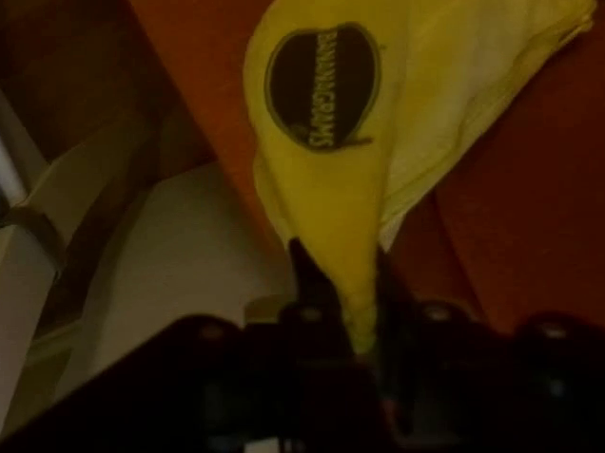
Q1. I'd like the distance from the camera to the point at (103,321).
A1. 0.683 meters

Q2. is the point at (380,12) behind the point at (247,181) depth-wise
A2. No

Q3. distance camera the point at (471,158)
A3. 0.296 meters

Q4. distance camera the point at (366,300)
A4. 0.153 meters

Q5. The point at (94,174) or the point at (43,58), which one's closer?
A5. The point at (94,174)

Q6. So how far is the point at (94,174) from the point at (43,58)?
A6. 0.346 meters

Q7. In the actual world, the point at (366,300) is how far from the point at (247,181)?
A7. 0.154 meters

